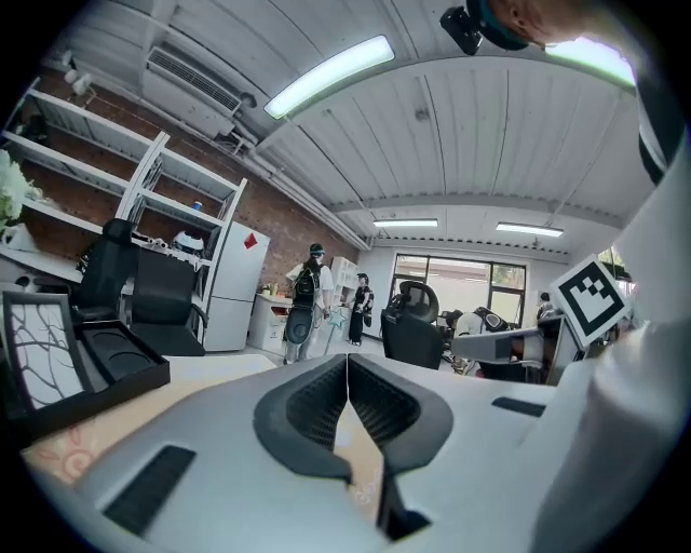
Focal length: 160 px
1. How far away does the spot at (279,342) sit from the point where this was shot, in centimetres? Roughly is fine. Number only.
220
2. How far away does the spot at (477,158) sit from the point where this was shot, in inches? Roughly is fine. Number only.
53
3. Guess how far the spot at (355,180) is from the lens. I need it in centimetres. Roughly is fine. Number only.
245
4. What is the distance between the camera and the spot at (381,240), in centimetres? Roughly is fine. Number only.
455
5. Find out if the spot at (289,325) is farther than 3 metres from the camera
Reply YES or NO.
NO
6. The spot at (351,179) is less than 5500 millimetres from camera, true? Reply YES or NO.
YES
